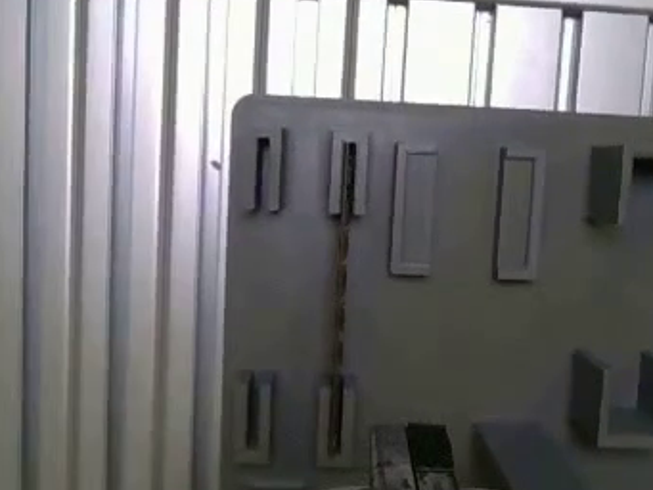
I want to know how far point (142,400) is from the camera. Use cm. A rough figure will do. 35 cm
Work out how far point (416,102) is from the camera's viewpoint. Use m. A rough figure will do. 0.34 m
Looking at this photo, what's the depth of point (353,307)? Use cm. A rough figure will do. 34 cm
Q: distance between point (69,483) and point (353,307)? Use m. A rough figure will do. 0.16 m
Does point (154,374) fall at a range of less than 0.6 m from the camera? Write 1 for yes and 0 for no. 1
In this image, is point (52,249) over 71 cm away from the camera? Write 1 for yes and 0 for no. 0
